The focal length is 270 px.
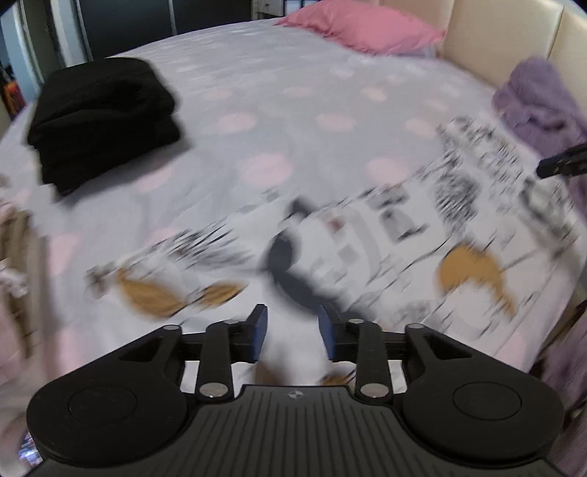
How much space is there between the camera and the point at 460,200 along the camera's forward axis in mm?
362

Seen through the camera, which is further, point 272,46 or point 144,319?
point 272,46

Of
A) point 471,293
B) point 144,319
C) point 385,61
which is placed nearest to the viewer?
point 144,319

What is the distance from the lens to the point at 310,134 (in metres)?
0.437

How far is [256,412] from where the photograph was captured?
0.167 feet

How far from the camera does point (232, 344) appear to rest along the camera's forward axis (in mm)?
90

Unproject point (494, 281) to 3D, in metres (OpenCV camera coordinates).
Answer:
(0.253, 0.047, 0.282)

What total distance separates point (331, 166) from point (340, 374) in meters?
0.285

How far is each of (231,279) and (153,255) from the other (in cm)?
10.5

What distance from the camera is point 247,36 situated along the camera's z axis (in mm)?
887

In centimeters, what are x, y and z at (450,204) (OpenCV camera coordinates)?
(22.5, -5.8, 35.3)

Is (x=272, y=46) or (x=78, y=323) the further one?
(x=272, y=46)

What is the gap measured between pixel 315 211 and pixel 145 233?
214mm

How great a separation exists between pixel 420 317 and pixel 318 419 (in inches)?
9.73

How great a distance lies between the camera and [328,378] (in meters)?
0.215

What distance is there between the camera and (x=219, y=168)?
37.8 cm

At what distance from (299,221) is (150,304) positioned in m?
0.185

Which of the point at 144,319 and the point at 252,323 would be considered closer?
the point at 252,323

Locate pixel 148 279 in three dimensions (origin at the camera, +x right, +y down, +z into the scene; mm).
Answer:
(-152, 35, 252)

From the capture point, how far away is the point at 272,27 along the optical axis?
1001mm

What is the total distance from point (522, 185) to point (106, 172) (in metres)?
0.787

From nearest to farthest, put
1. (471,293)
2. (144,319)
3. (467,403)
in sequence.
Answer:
(467,403), (144,319), (471,293)

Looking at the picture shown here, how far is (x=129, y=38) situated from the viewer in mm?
1407
